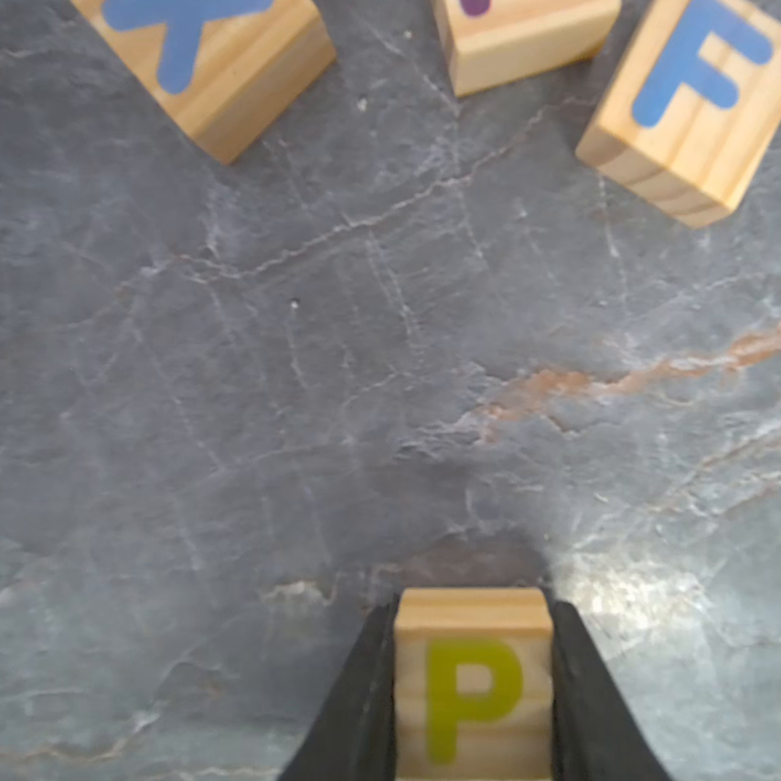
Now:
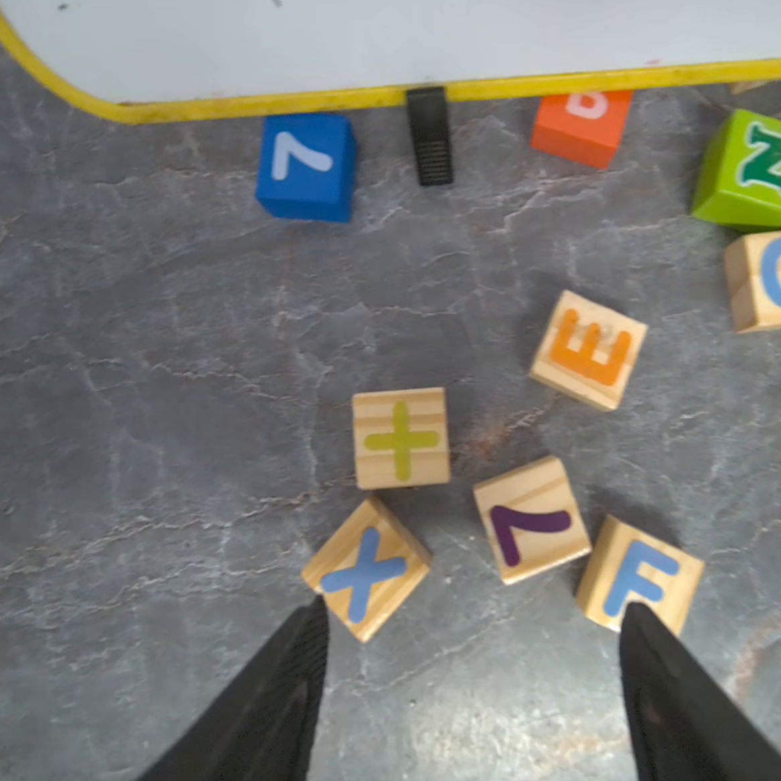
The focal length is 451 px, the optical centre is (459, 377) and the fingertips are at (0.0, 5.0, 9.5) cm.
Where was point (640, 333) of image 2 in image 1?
out of view
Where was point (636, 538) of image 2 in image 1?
out of view
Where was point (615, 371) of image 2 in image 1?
out of view
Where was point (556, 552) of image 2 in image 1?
out of view
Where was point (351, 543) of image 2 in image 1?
out of view
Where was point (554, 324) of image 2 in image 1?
out of view
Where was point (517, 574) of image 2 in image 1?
[483, 32]
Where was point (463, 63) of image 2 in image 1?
out of view
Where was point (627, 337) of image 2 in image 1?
out of view
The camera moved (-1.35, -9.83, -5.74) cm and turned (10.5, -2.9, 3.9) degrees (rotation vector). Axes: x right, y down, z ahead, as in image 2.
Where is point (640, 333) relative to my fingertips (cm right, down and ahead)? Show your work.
In image 1: out of view, so can't triangulate
Depth ~ 14.9 cm
Right of the camera = (x - centre x) * depth / focal length = (640 - 459) * 14.9 / 451 = 6.0 cm
Down from the camera = (y - centre y) * depth / focal length = (333 - 377) * 14.9 / 451 = -1.5 cm
From the fingertips = (right, down, depth) - fingertips = (6.0, -1.5, 14.9) - (0.0, 5.0, 9.5) = (6.0, -6.5, 5.4) cm
If I closed now, would that point be between the fingertips? no
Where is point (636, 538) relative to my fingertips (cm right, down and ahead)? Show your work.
In image 1: out of view, so can't triangulate
Depth ~ 14.3 cm
Right of the camera ~ 5.6 cm
Down from the camera ~ 4.8 cm
From the fingertips = (right, down, depth) - fingertips = (5.6, 4.8, 14.3) - (0.0, 5.0, 9.5) = (5.6, -0.2, 4.8) cm
If I closed now, would that point be between the fingertips? no
